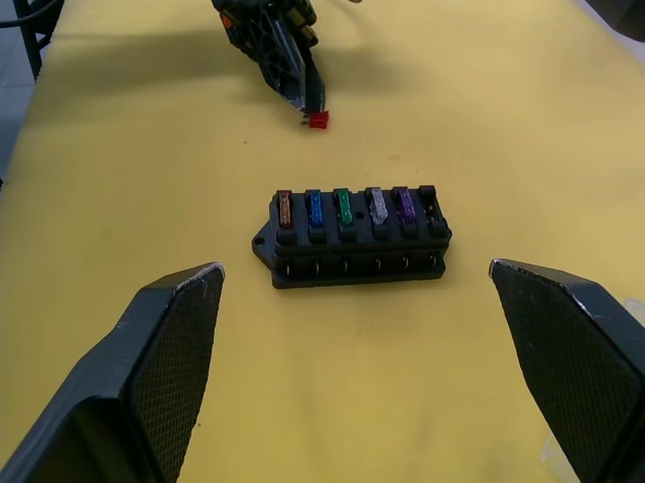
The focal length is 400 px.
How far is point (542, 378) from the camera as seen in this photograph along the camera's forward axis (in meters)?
0.082

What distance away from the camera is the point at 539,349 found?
82mm

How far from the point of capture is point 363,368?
7.27 inches

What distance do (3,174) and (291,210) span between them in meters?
0.190

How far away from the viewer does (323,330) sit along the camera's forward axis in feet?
0.641

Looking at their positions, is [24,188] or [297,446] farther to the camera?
[24,188]

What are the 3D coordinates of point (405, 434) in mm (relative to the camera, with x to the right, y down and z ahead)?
(36, 83, 166)

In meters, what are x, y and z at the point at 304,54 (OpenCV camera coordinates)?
(-0.013, -0.139, 0.293)

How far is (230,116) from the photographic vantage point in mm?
278

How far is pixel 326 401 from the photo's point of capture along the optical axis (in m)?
0.174

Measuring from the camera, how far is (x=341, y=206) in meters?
0.200

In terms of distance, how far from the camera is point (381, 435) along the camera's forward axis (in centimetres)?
16.7

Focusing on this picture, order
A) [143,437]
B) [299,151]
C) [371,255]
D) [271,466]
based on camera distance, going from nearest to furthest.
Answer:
[143,437] < [271,466] < [371,255] < [299,151]

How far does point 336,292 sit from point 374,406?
60 millimetres

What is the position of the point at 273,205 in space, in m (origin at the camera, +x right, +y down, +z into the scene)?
(-0.025, -0.018, 0.207)

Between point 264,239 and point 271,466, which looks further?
point 264,239

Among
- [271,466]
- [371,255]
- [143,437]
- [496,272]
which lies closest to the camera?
[143,437]

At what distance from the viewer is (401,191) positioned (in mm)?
210

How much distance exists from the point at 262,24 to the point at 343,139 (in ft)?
0.324

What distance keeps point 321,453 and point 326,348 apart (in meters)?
0.046

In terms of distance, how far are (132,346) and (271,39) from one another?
0.869 ft

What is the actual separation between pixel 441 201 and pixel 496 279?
15.6 centimetres

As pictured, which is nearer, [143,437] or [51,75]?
[143,437]
